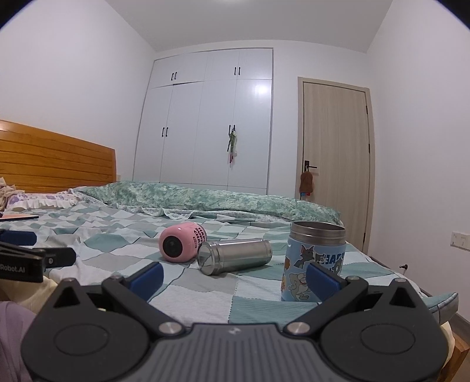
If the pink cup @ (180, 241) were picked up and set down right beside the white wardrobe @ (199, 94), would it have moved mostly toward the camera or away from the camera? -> away from the camera
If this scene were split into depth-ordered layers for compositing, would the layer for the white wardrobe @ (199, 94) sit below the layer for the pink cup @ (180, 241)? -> yes
